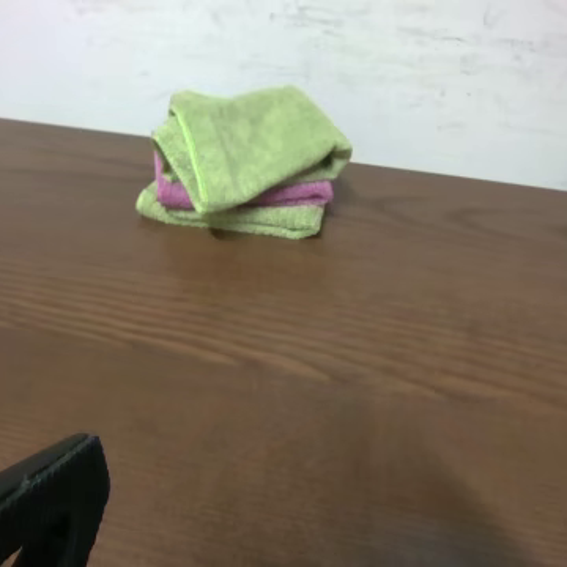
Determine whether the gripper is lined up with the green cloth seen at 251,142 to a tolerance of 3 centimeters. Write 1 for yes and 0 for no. 0
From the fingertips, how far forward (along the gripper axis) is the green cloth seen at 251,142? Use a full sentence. Ignoring sideways offset, the green cloth seen at 251,142 is ahead of the fingertips along the approach axis by 38.6 centimeters.
